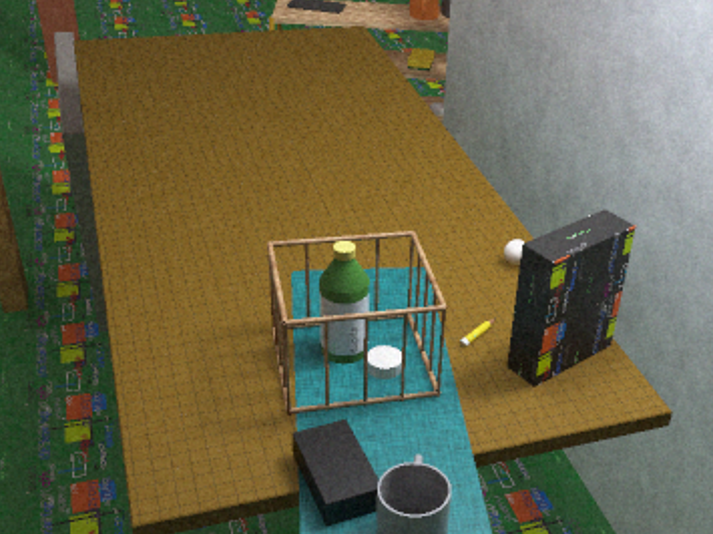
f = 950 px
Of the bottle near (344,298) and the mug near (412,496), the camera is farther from the bottle.
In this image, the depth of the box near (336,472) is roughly 113 cm.
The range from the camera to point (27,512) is 210 cm.
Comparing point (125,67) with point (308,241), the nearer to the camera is point (308,241).
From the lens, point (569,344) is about 132 cm away.
